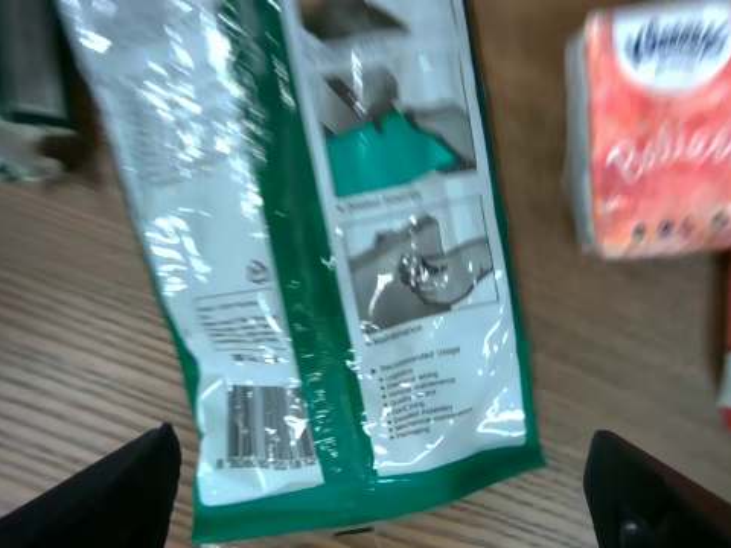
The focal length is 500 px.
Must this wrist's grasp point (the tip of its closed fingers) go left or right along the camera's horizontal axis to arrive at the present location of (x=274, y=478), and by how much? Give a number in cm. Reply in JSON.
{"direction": "left", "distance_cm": 3.8}

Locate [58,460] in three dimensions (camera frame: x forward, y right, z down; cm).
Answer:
(21.8, -13.3, 8.1)

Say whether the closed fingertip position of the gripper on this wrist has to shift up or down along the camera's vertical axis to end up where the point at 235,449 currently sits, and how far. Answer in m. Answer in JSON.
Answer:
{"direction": "down", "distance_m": 0.034}

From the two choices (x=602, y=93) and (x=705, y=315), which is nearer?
(x=602, y=93)

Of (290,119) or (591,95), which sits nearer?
(591,95)

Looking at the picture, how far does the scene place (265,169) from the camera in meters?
0.18

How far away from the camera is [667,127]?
140mm

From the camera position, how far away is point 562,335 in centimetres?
18.4

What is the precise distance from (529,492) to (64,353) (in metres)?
0.20

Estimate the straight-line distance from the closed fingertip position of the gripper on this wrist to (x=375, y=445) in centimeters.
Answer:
10.1

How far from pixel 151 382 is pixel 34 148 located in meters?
0.10

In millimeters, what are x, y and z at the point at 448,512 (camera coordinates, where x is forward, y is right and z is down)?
(203, 35, 99)

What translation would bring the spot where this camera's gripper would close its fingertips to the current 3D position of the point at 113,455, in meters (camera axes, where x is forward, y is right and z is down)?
(-0.015, -0.043, -0.005)

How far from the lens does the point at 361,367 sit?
7.40 inches

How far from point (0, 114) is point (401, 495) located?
0.651 ft

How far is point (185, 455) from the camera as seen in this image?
0.689 ft

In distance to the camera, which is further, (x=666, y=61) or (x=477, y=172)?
(x=477, y=172)

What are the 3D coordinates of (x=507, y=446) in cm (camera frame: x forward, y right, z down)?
(19.2, 5.6, 6.8)

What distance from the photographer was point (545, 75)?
0.17m

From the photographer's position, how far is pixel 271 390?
190 mm

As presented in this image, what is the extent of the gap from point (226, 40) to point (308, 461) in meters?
0.16

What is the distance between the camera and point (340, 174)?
0.18m

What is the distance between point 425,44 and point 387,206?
57 mm

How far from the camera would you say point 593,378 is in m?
0.19

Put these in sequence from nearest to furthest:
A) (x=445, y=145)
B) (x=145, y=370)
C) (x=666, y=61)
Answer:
(x=666, y=61) → (x=445, y=145) → (x=145, y=370)

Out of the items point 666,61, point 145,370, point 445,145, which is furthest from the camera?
point 145,370

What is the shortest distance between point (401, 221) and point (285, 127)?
0.174ft
